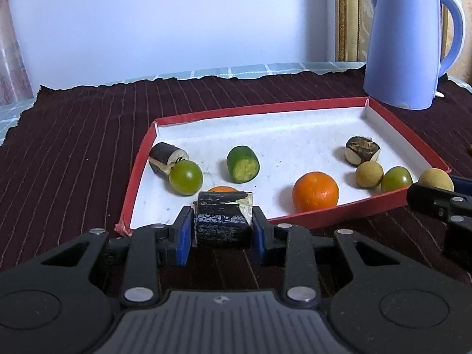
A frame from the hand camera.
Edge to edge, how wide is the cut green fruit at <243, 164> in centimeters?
3.2
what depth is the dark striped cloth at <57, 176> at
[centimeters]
32.9
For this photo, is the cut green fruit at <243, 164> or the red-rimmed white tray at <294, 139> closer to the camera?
cut green fruit
